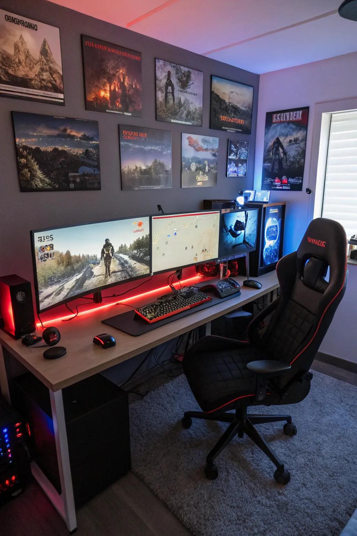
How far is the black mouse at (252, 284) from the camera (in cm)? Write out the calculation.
Edge pixels: (243, 282), (262, 286)
Physical size ≈ 13.4 cm
Apparent size = √((262 − 243)² + (286 − 282)²) = 19 px
Focal length ≈ 340 px
Distance = focal length × physical size ÷ apparent size = 340 × 13.4 ÷ 19 = 239.8 cm
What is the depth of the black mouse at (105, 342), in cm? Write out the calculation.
Edge pixels: (92, 341), (115, 341)
Physical size ≈ 10.4 cm
Apparent size = 115 − 92 = 23 px
Distance = focal length × physical size ÷ apparent size = 340 × 10.4 ÷ 23 = 153.7 cm
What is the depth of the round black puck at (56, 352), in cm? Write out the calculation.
Edge pixels: (43, 355), (66, 350)
Physical size ≈ 10.1 cm
Apparent size = √((66 − 43)² + (355 − 350)²) = 24 px
Distance = focal length × physical size ÷ apparent size = 340 × 10.1 ÷ 24 = 143.1 cm
